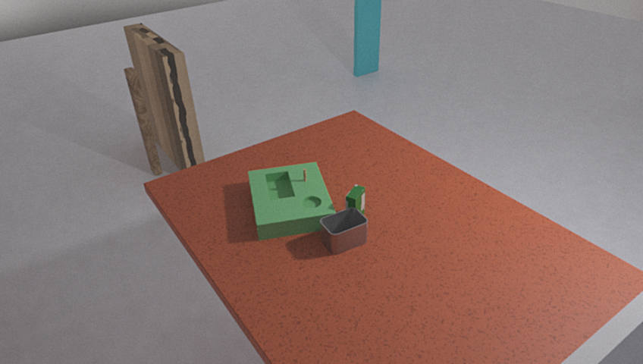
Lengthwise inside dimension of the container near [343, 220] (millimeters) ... 82
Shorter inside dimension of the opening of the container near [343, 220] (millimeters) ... 56
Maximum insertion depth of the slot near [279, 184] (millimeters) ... 24
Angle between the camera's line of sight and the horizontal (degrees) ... 34
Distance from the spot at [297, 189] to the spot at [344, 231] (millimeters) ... 187
